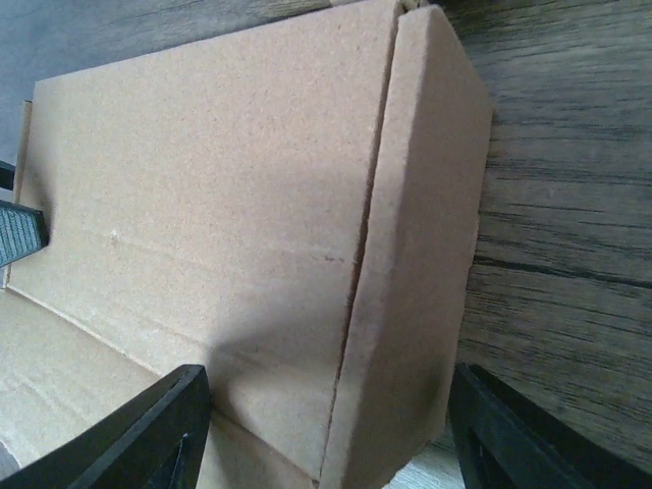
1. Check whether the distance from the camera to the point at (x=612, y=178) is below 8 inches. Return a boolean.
True
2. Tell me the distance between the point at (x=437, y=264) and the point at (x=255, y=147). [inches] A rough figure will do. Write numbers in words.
Two inches.
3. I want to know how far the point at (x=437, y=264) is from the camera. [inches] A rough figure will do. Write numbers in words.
Three inches.
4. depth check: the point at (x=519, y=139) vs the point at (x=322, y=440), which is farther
The point at (x=519, y=139).
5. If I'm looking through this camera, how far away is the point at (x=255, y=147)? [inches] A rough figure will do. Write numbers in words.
Three inches.
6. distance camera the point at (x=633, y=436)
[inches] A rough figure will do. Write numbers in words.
Three inches.
